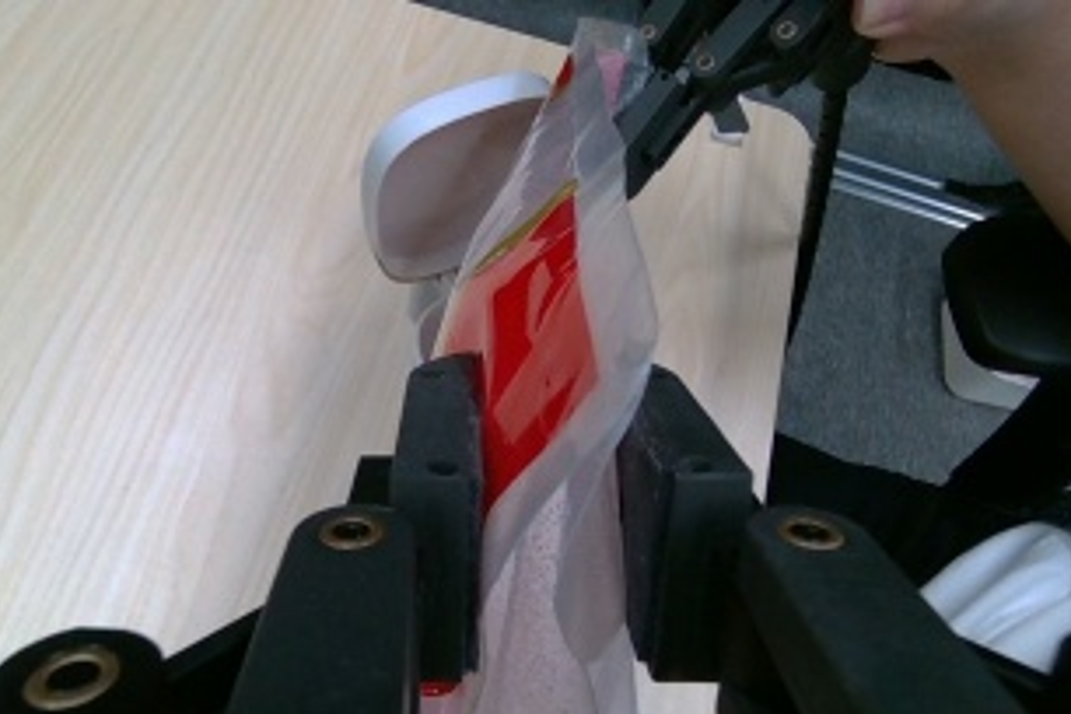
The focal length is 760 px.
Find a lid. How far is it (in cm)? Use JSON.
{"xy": [442, 152], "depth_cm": 23.5}
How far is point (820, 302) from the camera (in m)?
1.167
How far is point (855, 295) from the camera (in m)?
1.179
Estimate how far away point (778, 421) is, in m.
1.079
